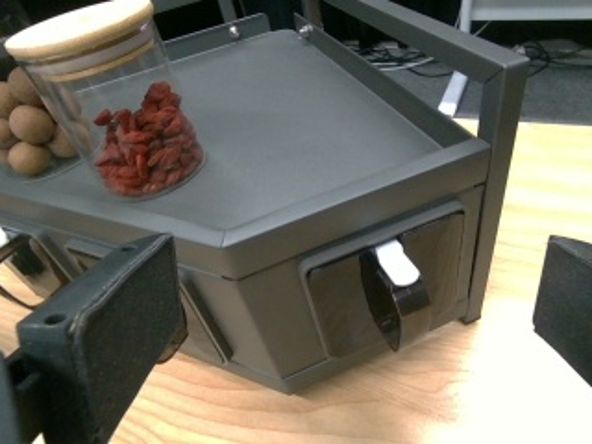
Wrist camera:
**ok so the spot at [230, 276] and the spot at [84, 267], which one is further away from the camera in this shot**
the spot at [84, 267]

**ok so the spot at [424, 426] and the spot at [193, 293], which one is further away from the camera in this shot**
the spot at [424, 426]

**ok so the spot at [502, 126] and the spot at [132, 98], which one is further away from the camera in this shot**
the spot at [132, 98]

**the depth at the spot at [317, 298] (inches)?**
7.3 in

